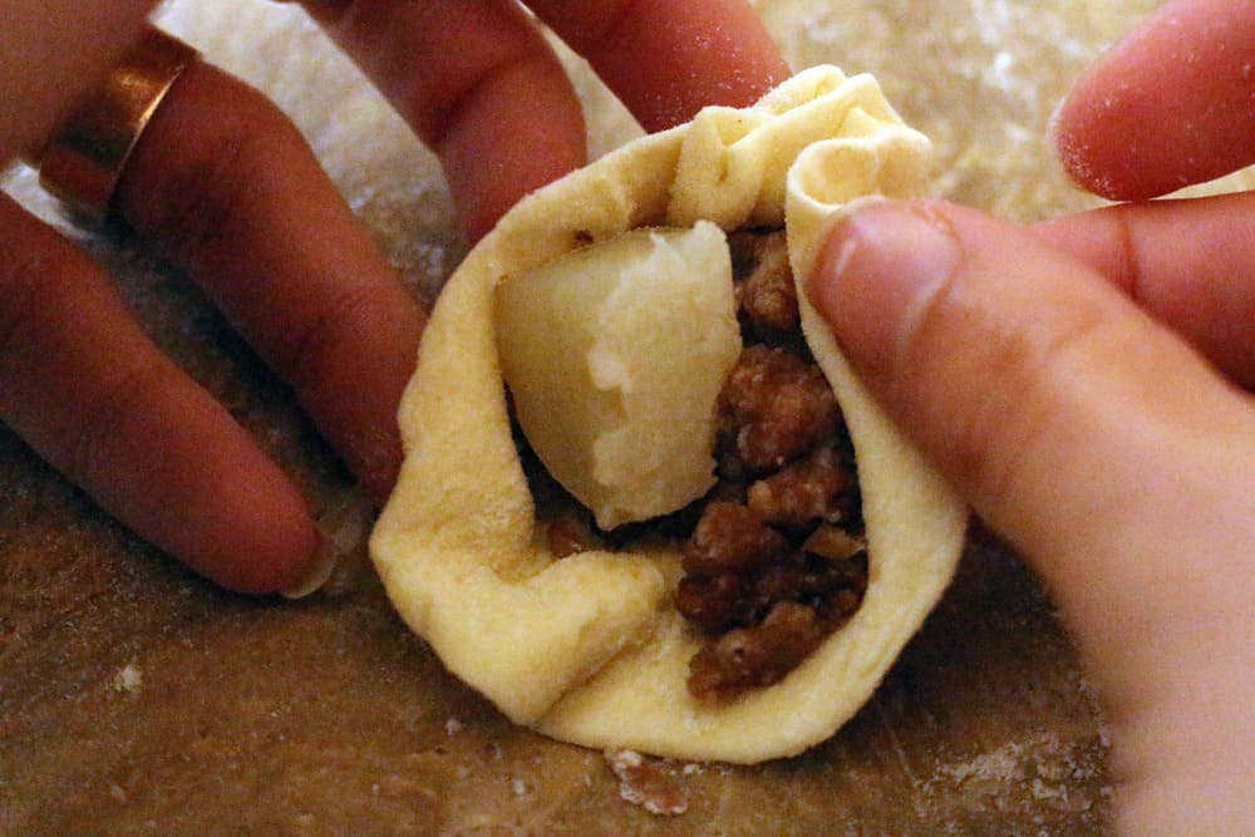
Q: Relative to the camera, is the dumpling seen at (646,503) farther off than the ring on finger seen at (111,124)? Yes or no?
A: no
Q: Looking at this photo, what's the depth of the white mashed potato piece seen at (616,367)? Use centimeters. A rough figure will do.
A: 16 cm
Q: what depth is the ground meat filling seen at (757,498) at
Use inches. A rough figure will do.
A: 6 in
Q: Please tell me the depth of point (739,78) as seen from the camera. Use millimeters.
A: 195 mm
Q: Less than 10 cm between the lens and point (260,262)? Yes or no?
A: no
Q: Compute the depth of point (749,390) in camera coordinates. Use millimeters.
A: 157 mm
